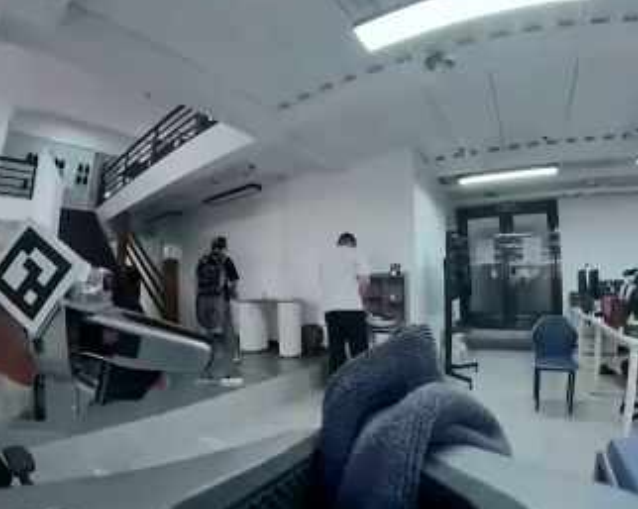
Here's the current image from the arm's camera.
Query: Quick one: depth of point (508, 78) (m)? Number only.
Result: 2.089
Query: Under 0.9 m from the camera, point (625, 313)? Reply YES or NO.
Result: NO.
